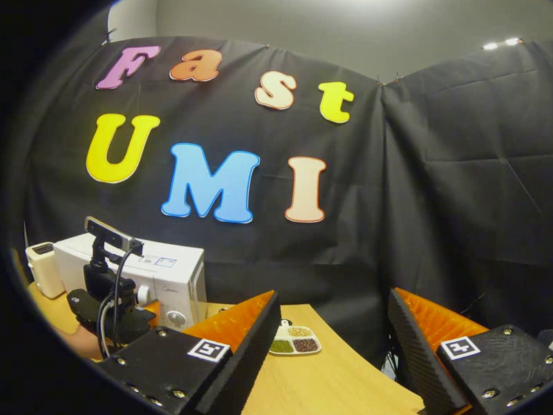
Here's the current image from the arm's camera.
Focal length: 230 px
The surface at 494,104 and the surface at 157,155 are 125.5 cm apart.
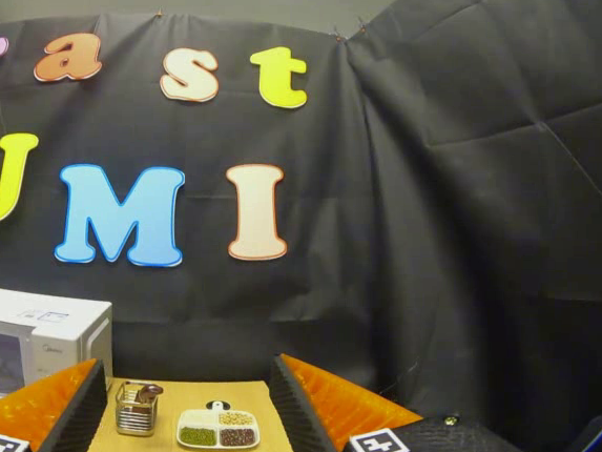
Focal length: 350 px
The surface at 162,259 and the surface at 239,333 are 30.9 cm apart.
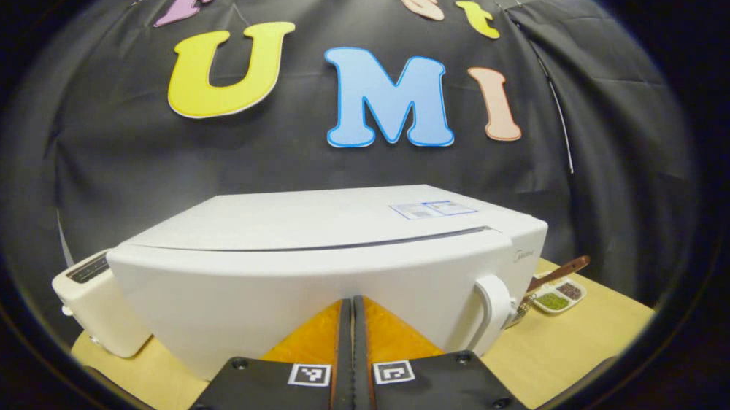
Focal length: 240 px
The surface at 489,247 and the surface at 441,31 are 85.2 cm apart.
